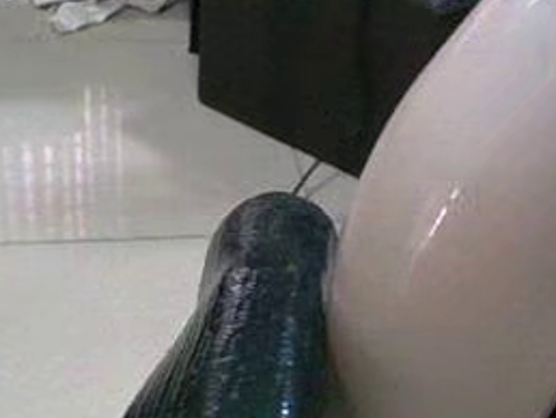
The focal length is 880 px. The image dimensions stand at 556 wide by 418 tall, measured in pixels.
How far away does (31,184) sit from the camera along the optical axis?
3.709 feet

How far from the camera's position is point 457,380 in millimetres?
65

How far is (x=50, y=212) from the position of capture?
3.590 ft

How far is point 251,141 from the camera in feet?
4.086

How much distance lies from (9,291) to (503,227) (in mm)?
984

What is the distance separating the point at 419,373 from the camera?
0.066 meters

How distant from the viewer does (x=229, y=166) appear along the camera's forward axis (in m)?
1.192

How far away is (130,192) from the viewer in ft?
3.726

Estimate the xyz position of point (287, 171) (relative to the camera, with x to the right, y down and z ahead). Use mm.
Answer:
(14, -52, 1193)

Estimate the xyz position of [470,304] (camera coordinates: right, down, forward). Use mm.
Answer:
(14, 7, 62)

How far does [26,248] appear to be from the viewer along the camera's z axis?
104.2 centimetres

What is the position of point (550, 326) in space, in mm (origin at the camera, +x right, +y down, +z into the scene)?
(19, 8, 61)

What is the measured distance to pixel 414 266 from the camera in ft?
0.208

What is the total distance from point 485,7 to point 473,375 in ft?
0.090
